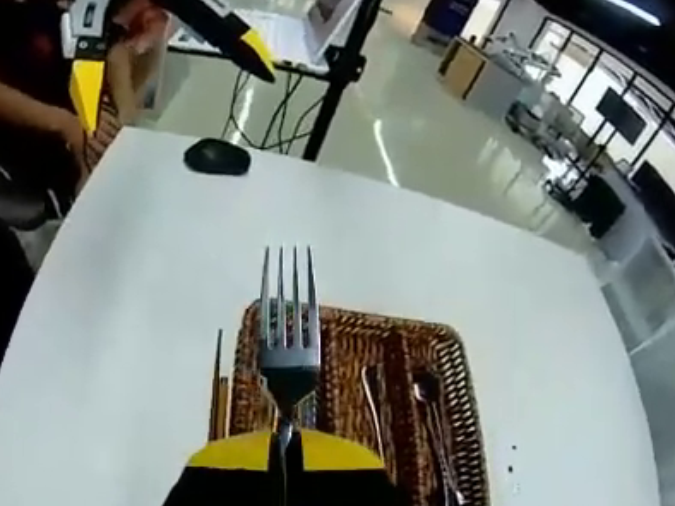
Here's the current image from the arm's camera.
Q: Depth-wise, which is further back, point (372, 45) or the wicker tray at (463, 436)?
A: Point (372, 45).
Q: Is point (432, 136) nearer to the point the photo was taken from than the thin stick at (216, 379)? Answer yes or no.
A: No.
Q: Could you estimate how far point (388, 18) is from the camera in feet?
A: 19 feet.
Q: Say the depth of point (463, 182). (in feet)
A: 9 feet.
